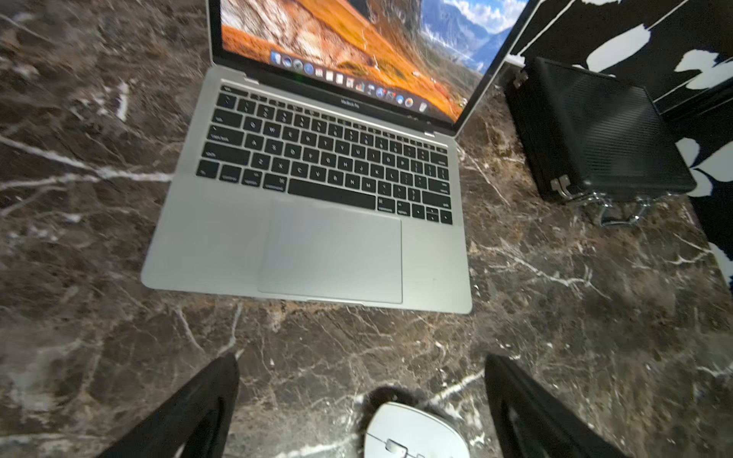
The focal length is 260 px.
<question>How big is the sideways gap from the hand to the laptop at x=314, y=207, and which way? Round it.</question>
<answer>2 in to the left</answer>
<question>Which direction, left or right, aligns the end effector with the white wireless mouse?</question>
<answer>right</answer>
<question>How far ahead of your fingertips is the white wireless mouse, counting only the way the gripper faces? Round it.</question>
<answer>approximately 2 in</answer>
<question>the depth at the laptop? Round it.</question>
<answer>approximately 10 in</answer>
